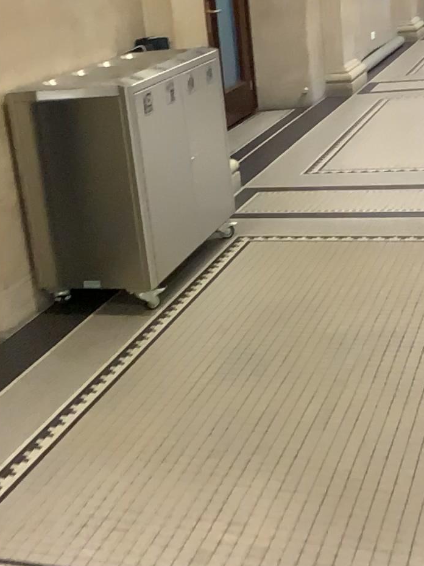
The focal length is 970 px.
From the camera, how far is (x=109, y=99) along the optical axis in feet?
13.0

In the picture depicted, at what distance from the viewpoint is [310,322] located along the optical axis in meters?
3.94

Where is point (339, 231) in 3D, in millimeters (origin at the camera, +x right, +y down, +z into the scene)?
(643, -262, 4922)

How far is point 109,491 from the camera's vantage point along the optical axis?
289 centimetres

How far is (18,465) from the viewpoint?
3.10m

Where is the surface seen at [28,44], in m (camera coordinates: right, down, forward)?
(-0.83, -1.08, 4.33)

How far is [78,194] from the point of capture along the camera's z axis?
412 centimetres

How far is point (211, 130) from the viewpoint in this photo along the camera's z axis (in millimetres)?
4750

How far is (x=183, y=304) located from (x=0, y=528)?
169cm

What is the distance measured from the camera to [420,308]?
394 centimetres

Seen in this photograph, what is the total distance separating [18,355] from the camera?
395 cm

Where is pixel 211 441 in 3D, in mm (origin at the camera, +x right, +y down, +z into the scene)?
(-4, 500, 3117)

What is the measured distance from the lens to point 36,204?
4168 mm
